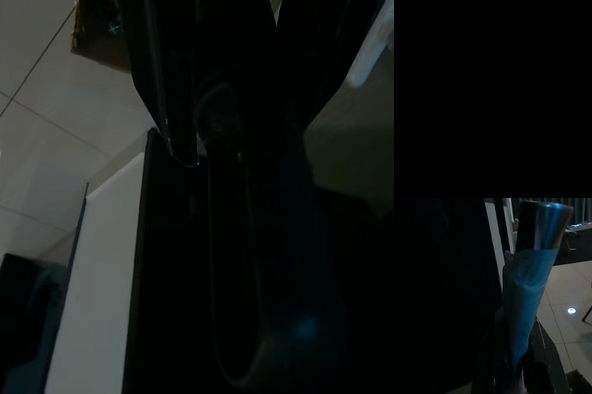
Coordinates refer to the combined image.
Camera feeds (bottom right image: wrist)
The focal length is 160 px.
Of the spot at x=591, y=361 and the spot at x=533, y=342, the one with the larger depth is the spot at x=591, y=361.
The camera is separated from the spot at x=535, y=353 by 6.6 cm.
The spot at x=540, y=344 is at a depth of 7.0 cm.
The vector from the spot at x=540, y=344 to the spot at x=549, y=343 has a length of 0.7 cm.
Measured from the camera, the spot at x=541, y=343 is 7.0 cm away.
